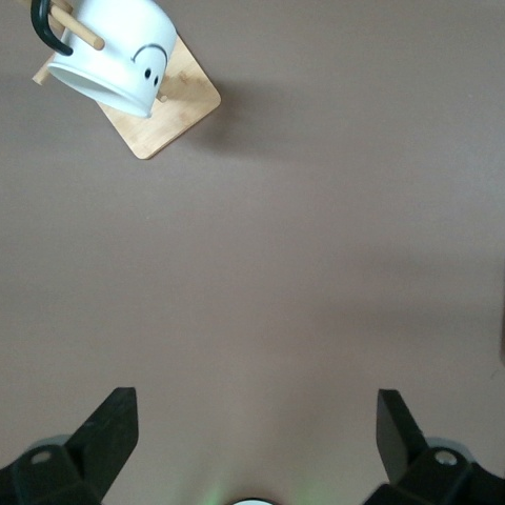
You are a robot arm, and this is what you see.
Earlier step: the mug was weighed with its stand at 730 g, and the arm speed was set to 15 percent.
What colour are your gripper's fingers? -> Black
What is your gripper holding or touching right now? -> Nothing
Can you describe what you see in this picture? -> A white mug with a dark handle and a simple face drawn on it hangs upside down on a wooden stand, on a plain greyish-beige surface, with two black gripper fingers open at the bottom of the view.
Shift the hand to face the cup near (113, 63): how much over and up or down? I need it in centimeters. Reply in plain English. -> Translate 13.5 cm to the left and 21.1 cm up.
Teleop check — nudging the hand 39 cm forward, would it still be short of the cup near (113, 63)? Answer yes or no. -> no
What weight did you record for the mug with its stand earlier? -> 730 g
